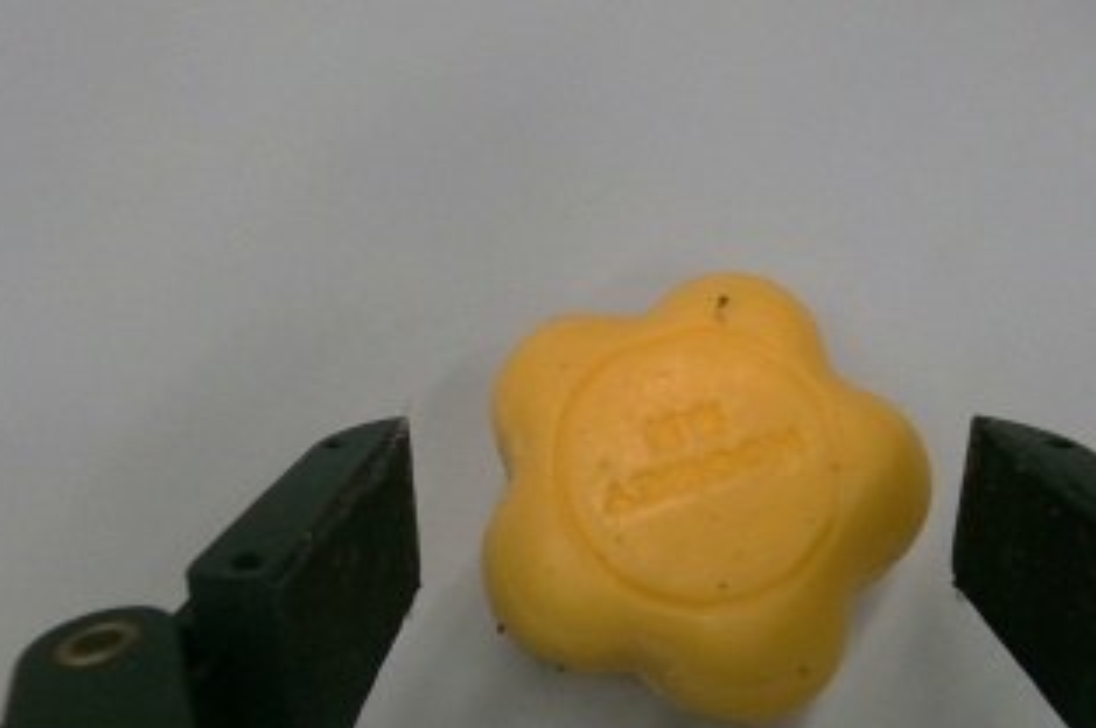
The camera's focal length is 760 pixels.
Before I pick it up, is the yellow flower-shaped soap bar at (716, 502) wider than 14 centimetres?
Nope.

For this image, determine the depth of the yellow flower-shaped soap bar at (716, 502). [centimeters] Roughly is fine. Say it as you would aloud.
Ten centimetres.

